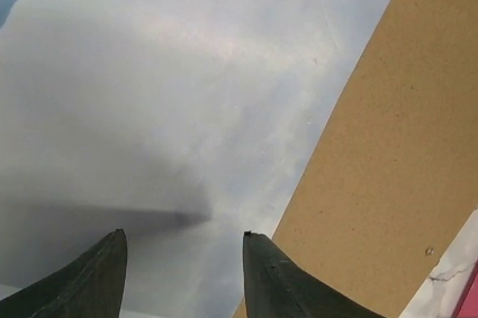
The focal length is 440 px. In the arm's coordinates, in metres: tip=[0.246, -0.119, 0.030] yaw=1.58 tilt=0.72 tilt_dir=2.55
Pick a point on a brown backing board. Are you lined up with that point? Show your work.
Brown backing board: pixel (459, 66)
Going straight down, the gripper lands at: (170, 229)
Gap right in the image ≈ 0.143 m
Gap up in the image ≈ 0.056 m
Image right, in the arm's axes = (cos(yaw), sin(yaw)) = (cos(1.58), sin(1.58)) = (-0.009, 1.000)
Image up, in the arm's axes = (-sin(yaw), cos(yaw)) = (-1.000, -0.009)
Move = gap right * image right + gap up * image up = 0.143 * (-0.009, 1.000) + 0.056 * (-1.000, -0.009) = (-0.057, 0.142) m
New position = tip + move = (0.246, -0.119) + (-0.057, 0.142) = (0.189, 0.023) m
Length of the move = sqrt((-0.057)^2 + 0.142^2) = 0.153 m
Lined up (within 0.02 m)? 0.153 >= 0.02, so no
